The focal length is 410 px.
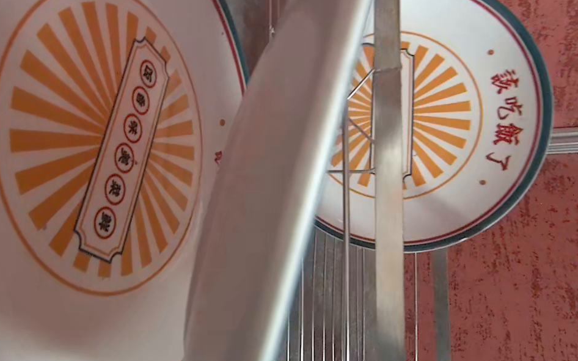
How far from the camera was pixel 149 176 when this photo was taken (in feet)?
0.61

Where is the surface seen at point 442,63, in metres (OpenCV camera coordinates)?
(0.100, -0.076, 0.320)

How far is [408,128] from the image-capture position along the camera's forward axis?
1.034ft

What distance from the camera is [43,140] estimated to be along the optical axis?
0.13m

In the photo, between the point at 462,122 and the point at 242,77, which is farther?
the point at 462,122

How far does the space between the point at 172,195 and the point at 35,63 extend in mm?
92

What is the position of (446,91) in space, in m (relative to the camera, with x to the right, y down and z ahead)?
(0.102, -0.058, 0.318)

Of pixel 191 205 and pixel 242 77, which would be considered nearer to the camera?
pixel 191 205

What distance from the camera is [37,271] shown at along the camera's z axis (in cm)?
12.7

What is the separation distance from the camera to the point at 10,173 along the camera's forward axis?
0.390 ft

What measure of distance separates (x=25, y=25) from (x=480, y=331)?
2.804 feet

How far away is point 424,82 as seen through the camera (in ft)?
1.05

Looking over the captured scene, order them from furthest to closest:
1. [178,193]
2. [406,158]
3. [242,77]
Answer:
[406,158], [242,77], [178,193]

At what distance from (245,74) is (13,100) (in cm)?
14.4

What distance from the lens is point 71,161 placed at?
145 millimetres

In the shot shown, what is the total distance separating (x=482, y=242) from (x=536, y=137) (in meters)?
0.62

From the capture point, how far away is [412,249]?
293 mm

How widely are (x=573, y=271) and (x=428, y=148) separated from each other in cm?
63.9

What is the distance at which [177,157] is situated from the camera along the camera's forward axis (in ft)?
0.68

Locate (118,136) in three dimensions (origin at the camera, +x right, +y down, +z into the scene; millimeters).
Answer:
(-74, -18, 167)

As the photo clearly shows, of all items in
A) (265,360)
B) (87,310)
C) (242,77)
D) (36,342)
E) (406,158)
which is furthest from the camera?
(406,158)

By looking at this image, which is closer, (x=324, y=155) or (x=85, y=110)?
(x=324, y=155)

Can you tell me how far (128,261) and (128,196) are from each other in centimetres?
2.7
